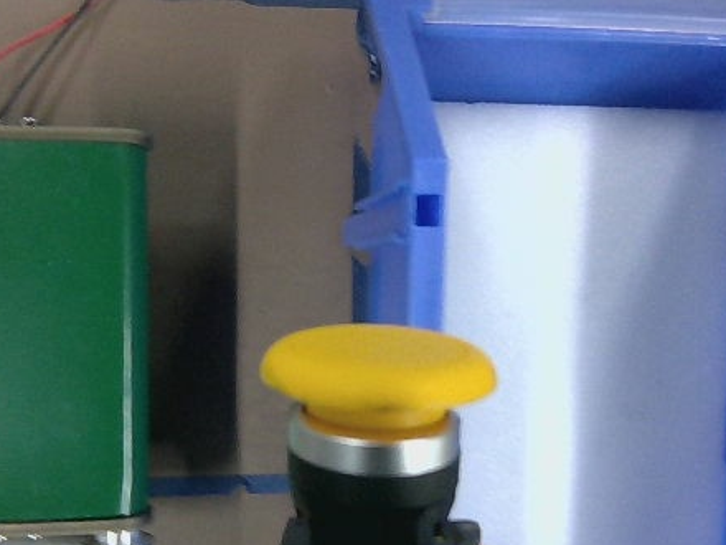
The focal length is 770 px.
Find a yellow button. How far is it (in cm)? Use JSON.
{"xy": [370, 379], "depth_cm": 13.2}
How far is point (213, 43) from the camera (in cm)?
36.8
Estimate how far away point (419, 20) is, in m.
0.307
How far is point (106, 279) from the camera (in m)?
0.305
